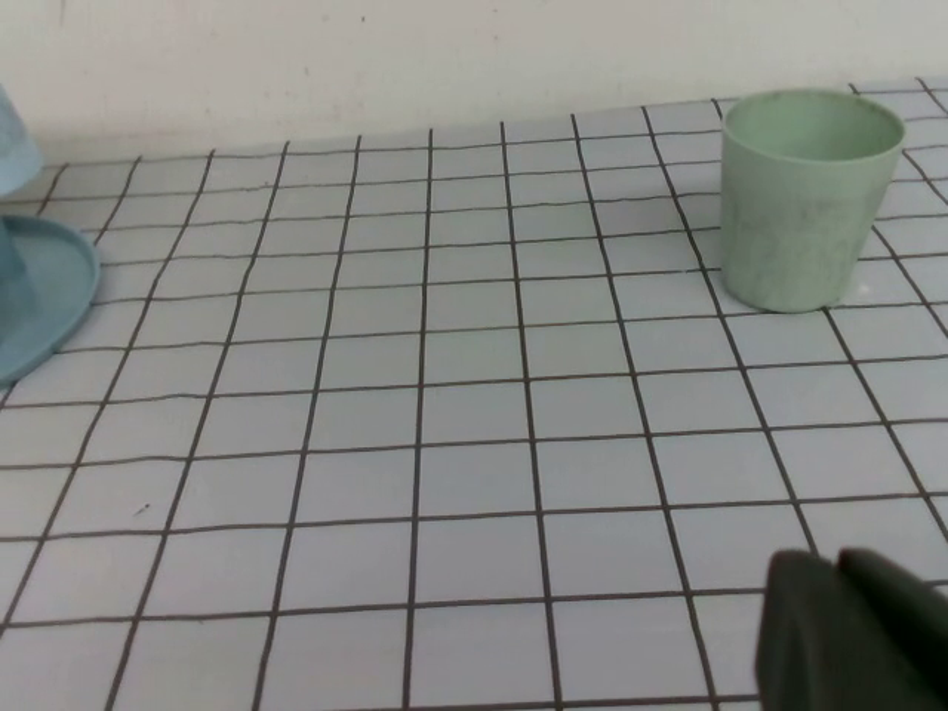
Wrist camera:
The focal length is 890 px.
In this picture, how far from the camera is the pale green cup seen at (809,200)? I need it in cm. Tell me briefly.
The pale green cup seen at (809,200) sits 36.6 centimetres from the camera.
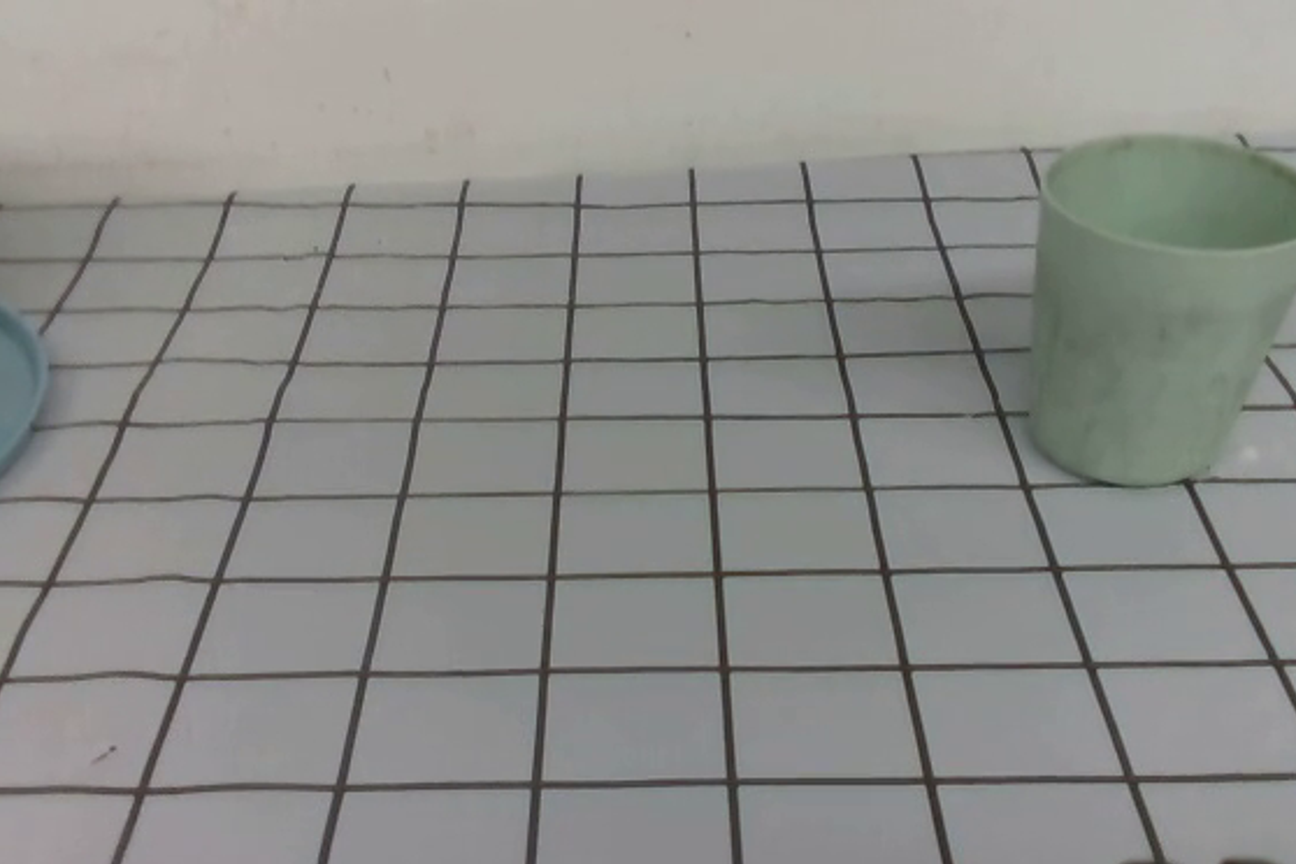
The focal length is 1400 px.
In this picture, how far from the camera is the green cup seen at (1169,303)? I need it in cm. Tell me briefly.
The green cup seen at (1169,303) sits 36.4 centimetres from the camera.
